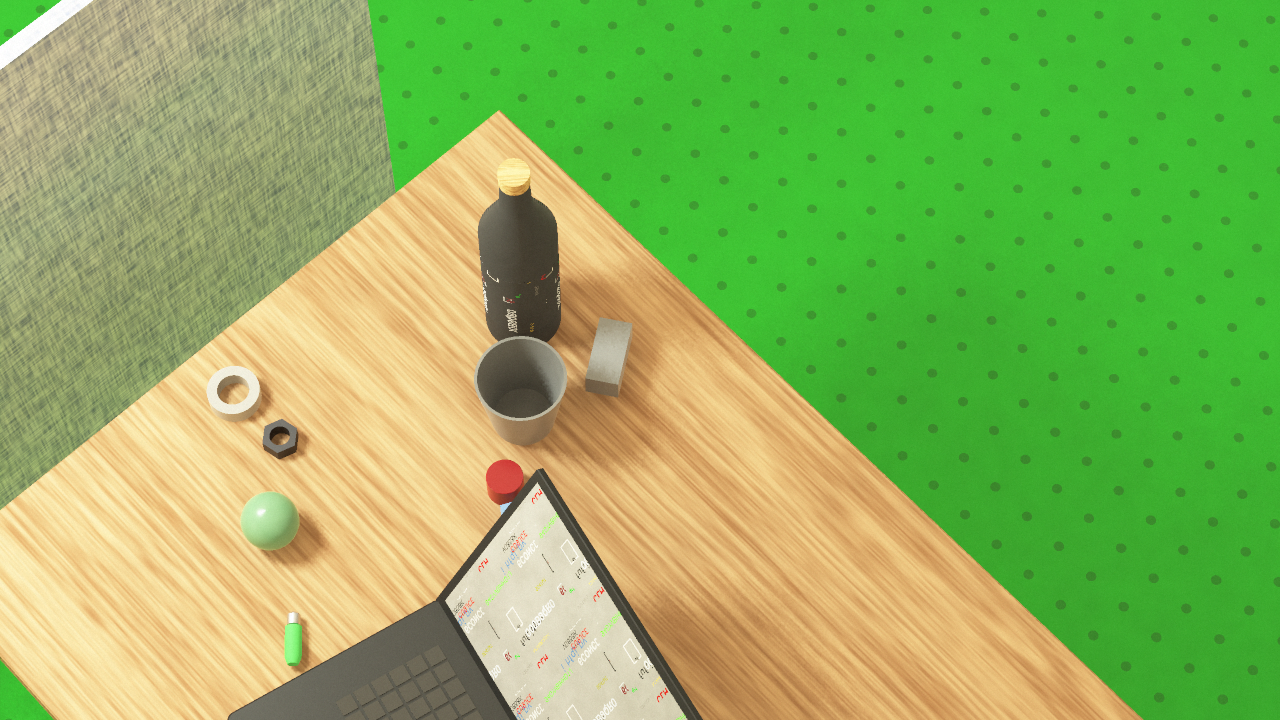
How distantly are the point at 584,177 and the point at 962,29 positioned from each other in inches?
21.54

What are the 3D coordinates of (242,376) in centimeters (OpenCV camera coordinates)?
(-39.4, 1.6, 293.0)

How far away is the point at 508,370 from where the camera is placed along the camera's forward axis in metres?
2.911

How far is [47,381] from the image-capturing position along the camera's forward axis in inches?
129.75

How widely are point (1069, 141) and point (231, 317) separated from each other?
1120 mm

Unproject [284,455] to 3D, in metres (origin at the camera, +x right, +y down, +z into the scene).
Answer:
(-0.350, 0.094, 2.910)

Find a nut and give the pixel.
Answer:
(276,430)

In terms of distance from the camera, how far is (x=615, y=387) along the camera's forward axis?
2923 mm

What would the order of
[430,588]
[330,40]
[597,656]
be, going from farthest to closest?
[330,40], [430,588], [597,656]

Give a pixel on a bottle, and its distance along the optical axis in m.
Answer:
[519, 259], 2.791 m

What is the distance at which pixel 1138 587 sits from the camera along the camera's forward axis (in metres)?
3.591

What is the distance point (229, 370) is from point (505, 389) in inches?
10.79

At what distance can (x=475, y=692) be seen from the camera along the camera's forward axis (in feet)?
9.188

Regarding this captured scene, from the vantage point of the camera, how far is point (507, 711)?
279.0 centimetres

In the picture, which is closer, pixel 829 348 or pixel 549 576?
pixel 549 576

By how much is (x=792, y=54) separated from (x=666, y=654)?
128.6cm

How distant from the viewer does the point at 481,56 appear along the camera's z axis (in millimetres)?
3901

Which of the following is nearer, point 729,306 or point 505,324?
point 505,324

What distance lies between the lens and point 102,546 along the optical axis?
2874 mm
